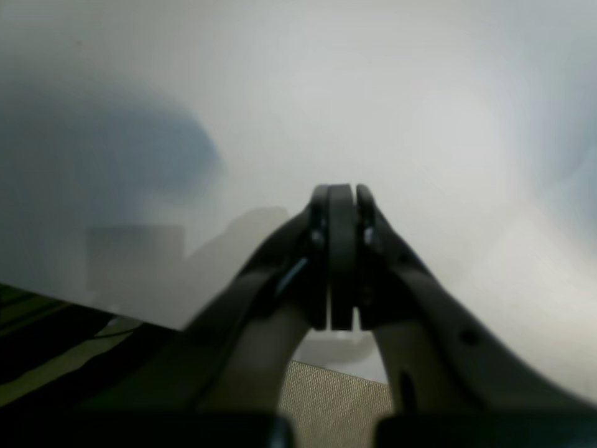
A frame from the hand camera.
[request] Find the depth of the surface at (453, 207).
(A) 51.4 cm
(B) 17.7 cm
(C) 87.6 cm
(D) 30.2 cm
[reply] B
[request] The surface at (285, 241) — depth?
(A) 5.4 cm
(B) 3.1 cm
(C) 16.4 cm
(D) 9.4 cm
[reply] D
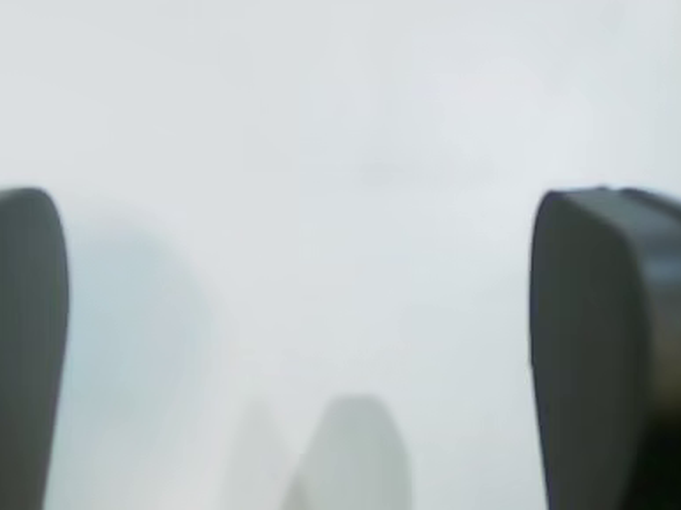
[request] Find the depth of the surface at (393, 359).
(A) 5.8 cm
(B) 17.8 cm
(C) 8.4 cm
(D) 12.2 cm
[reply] B
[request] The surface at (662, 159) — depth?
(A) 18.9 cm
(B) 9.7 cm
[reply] A
